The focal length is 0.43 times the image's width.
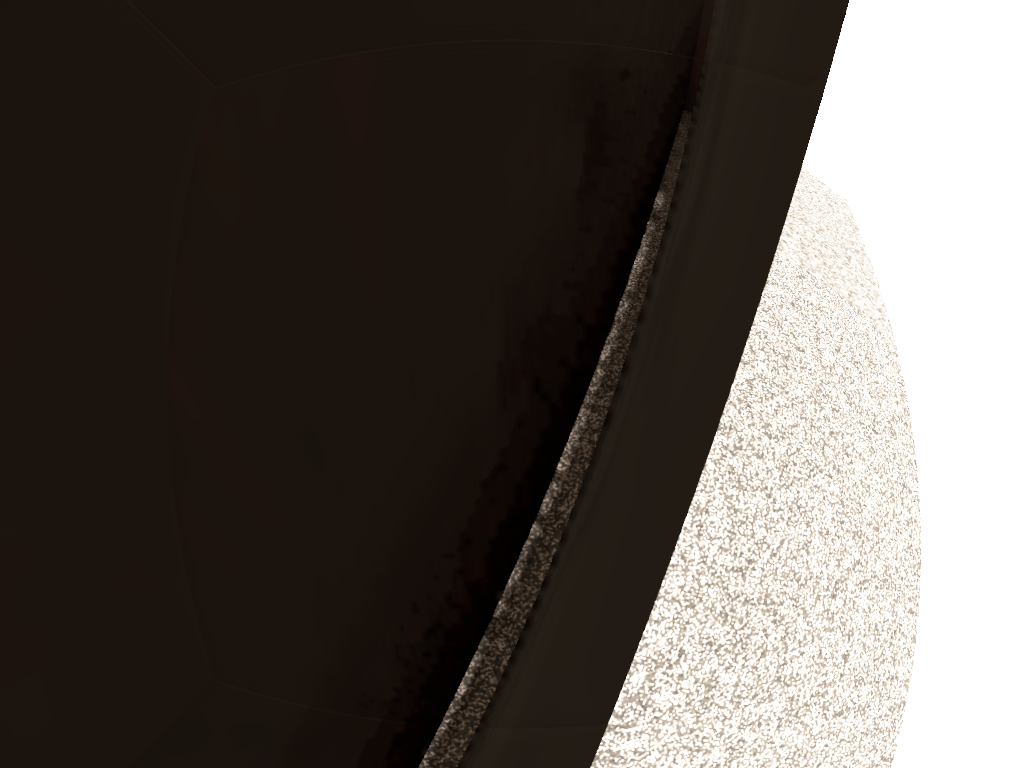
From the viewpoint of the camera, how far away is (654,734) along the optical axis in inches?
30.46

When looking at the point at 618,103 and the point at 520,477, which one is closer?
the point at 618,103

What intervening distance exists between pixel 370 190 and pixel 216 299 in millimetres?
53

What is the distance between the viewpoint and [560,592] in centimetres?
9.0

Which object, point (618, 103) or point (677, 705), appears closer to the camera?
point (618, 103)

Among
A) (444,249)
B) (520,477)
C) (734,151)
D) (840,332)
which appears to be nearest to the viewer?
(734,151)

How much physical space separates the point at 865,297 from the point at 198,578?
8.192ft

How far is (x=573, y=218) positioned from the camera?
0.352 metres

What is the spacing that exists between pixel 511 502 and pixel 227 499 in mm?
495

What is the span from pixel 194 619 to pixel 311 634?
0.076 m

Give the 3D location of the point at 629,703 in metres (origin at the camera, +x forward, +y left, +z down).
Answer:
(0.827, -0.280, 0.761)

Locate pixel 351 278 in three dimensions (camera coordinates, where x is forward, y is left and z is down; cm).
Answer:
(11.3, 4.4, -2.9)

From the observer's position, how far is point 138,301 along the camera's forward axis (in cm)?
5.5

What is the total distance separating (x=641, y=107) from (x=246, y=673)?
72.8 centimetres

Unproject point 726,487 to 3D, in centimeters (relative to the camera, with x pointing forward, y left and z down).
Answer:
(115.2, -62.6, 30.2)

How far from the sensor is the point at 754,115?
2.7 centimetres

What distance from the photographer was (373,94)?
0.089m

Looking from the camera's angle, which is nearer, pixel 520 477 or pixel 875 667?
pixel 520 477

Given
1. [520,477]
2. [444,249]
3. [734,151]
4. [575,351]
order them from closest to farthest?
1. [734,151]
2. [444,249]
3. [520,477]
4. [575,351]

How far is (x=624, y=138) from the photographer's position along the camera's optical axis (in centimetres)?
47.9

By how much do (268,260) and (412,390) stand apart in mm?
98

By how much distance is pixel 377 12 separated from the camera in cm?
7.5

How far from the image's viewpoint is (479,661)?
0.897 metres
